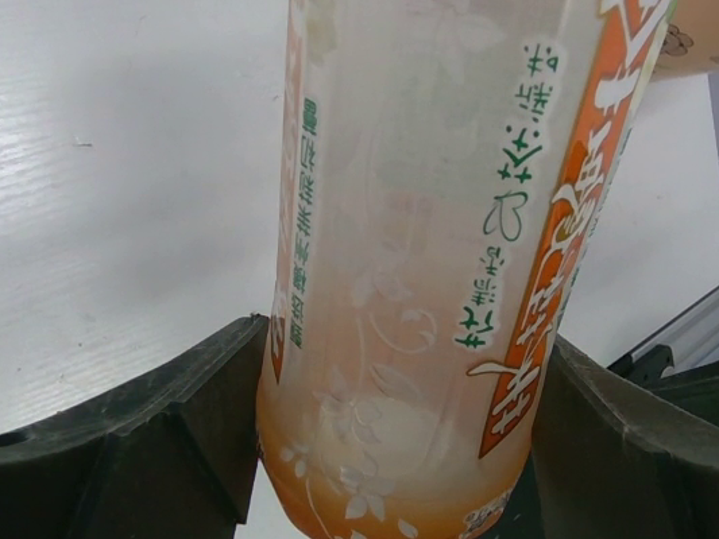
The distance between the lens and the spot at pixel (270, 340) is 11.7cm.
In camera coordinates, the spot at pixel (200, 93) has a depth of 33.6cm.
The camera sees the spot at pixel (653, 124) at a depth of 54.8cm.
